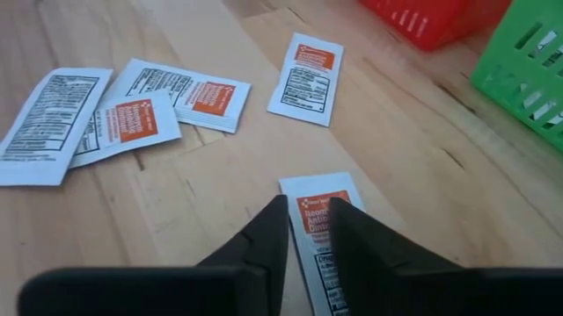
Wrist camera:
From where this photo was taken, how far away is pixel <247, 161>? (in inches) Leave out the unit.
4.1

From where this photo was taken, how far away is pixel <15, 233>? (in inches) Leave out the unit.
3.5

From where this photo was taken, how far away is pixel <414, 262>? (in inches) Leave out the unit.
2.4

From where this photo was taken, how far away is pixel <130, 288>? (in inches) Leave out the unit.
1.4

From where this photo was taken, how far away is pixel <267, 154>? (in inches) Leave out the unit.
4.1

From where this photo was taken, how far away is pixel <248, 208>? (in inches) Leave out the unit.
3.7

